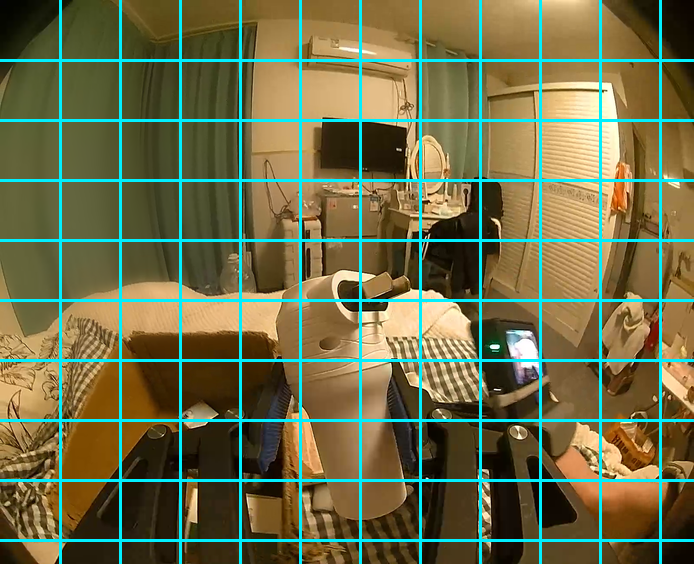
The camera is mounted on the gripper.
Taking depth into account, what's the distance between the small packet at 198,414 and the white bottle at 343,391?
1.1 feet

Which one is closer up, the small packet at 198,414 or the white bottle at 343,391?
the white bottle

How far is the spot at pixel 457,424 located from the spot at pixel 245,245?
7.4 feet

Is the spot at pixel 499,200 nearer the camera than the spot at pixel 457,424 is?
no

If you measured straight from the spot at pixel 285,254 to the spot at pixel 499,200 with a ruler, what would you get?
6.6 feet

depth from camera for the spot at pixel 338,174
6.6 feet

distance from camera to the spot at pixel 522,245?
6.4 feet

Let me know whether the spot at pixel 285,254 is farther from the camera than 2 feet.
yes

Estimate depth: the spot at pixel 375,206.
6.1 feet

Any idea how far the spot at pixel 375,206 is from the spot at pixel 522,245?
4.6 feet

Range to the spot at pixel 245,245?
7.0 feet

